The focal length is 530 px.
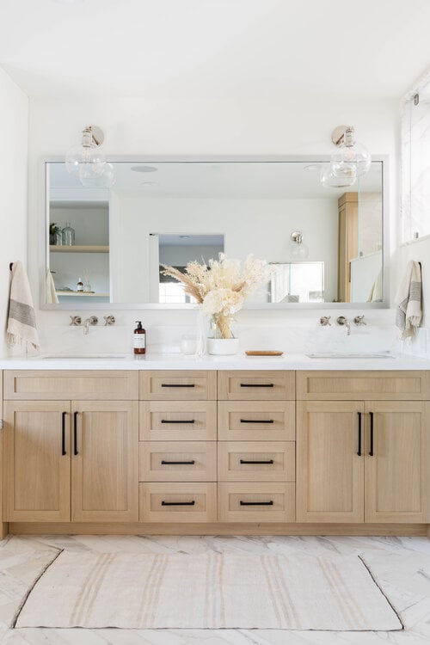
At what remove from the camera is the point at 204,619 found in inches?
76.7

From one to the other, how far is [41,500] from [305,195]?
2209mm

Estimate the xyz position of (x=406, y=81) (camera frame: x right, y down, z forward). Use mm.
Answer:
(1044, -1316, 2898)

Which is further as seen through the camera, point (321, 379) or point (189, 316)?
point (189, 316)

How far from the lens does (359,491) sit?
8.54 feet

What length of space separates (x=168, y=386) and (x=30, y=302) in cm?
95

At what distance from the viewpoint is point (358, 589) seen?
214cm

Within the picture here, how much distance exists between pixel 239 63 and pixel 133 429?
1.93m

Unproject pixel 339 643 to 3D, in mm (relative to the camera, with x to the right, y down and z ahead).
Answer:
(422, 1092, 1806)

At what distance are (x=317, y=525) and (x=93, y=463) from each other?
117 centimetres

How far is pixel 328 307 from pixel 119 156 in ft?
4.98

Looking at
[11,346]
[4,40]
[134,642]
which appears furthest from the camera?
[11,346]

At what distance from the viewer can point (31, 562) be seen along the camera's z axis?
2.41 m

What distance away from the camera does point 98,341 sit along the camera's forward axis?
3.17 m

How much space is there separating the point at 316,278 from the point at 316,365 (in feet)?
2.42

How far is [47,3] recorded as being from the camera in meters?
2.20

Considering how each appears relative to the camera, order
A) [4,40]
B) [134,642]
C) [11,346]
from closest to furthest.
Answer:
[134,642] → [4,40] → [11,346]

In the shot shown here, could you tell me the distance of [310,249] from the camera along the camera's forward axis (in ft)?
10.3

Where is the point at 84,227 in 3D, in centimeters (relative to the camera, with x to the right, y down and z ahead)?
(-77, -56, 315)

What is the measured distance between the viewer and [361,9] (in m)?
2.27

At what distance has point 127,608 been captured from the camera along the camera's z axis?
2.01 m

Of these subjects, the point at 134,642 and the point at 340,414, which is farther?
the point at 340,414

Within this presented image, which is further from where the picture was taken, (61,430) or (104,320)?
(104,320)
